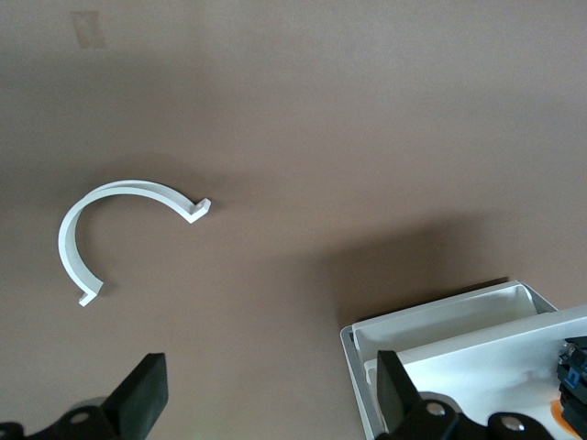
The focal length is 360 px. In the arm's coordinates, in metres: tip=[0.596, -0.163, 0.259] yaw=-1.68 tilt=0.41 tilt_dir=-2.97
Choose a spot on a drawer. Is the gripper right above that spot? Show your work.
Drawer: pixel (440, 321)
Going straight down, the gripper lands at: (256, 171)
Offset right in the image ≈ 0.245 m
Offset up in the image ≈ -0.232 m
Image right, in the arm's axes = (cos(yaw), sin(yaw)) = (cos(-1.68), sin(-1.68)) = (-0.109, -0.994)
Image up, in the arm's axes = (-sin(yaw), cos(yaw)) = (0.994, -0.109)
Move = offset right × image right + offset up × image up = 0.245 × (-0.109, -0.994) + (-0.232) × (0.994, -0.109) = (-0.257, -0.218) m
Target = tip + move = (0.596, -0.163) + (-0.257, -0.218) = (0.339, -0.381) m
Length of the move = √((-0.257)² + (-0.218)²) = 0.337 m
Lined up (within 0.02 m)? 0.337 ≥ 0.02, so no
